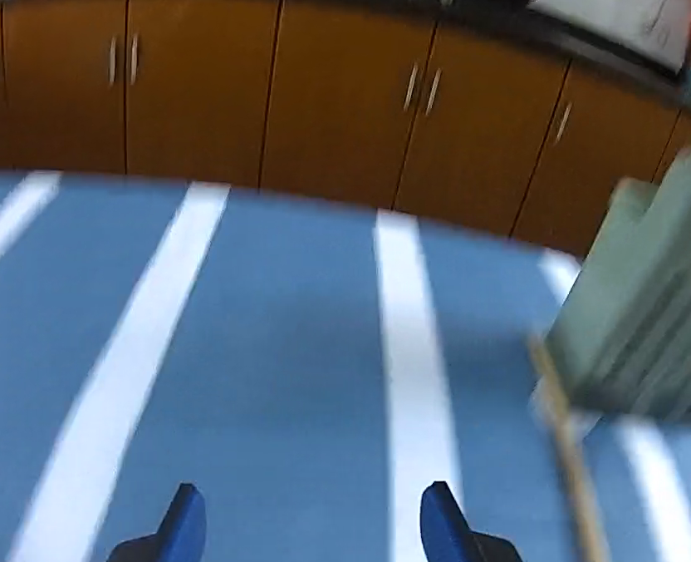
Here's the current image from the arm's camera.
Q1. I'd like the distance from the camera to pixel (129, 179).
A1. Approximately 136.7 cm.

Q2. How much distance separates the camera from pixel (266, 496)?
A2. Approximately 17.7 cm.

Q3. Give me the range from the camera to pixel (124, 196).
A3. Approximately 34.2 cm.

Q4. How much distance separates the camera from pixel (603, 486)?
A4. Approximately 20.9 cm.

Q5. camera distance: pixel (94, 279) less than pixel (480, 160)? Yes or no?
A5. Yes.

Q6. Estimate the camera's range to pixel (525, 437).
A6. Approximately 22.7 cm.

